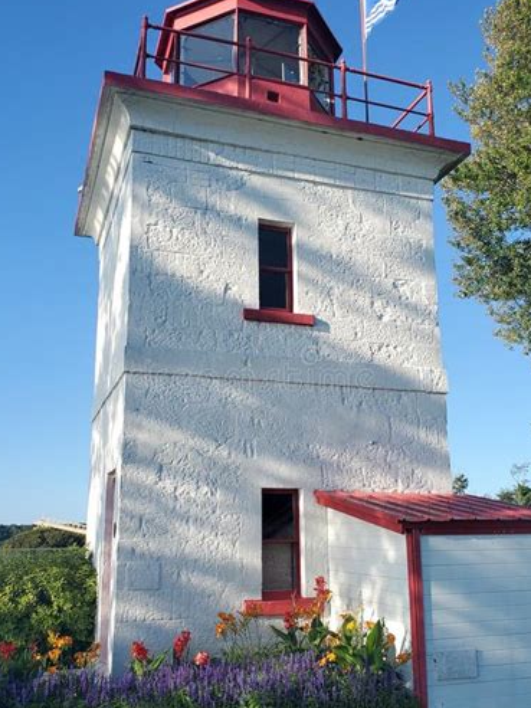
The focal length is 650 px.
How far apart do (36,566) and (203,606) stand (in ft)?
9.54

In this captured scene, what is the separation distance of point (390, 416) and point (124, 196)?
4840 mm

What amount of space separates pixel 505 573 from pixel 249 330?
4.25 meters

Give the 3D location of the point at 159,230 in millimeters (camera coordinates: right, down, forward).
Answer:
(-1404, -1619, 8615)

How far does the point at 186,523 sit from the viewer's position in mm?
7782

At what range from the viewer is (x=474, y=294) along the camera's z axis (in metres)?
20.8

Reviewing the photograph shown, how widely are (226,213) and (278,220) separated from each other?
781mm

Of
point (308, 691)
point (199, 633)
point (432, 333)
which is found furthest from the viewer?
point (432, 333)

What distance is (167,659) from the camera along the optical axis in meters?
7.21

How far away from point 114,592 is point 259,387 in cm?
305

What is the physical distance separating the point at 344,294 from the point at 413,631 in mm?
4682

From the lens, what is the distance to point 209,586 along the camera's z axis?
25.1 ft

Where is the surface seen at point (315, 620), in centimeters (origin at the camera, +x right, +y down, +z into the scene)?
(58, 308, 748)

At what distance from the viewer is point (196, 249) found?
8765mm

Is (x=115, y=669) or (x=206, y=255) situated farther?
(x=206, y=255)

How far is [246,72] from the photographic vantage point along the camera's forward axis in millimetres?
9330

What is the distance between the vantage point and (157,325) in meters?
8.29

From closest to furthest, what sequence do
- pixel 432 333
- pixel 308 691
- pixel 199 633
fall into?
pixel 308 691
pixel 199 633
pixel 432 333

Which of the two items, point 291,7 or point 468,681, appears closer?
point 468,681

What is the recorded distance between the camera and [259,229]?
9.50m

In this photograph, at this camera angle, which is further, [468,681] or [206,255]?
[206,255]

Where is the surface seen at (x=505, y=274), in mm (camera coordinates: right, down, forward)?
(6857, -2276, 18766)

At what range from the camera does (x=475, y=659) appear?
6.65 m
